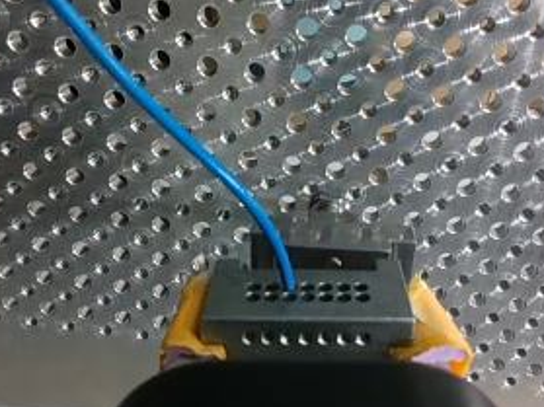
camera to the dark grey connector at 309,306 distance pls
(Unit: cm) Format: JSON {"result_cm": 11.4}
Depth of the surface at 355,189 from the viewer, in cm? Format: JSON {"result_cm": 27.1}
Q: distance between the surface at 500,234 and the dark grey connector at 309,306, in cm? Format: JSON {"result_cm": 19.1}
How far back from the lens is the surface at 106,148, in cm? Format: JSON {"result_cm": 27.4}
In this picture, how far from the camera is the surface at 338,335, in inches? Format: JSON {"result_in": 4.4}
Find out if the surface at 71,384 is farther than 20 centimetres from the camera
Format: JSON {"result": true}
